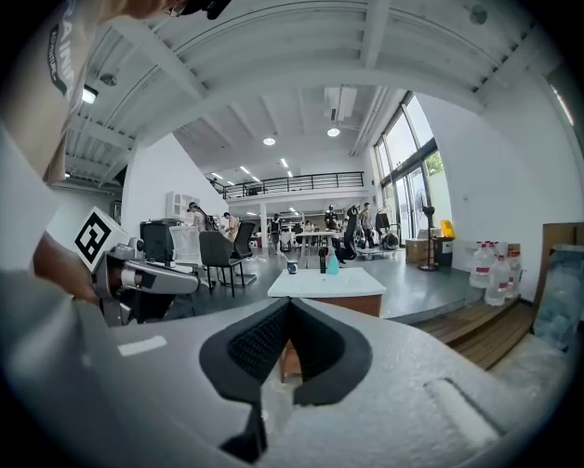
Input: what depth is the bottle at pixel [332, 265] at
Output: 92.5 centimeters
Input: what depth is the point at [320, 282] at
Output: 78.9 centimeters
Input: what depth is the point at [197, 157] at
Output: 667.1 centimeters
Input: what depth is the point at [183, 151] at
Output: 302.6 centimeters
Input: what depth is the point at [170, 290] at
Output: 14.4 centimeters
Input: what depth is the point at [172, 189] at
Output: 282.0 centimeters
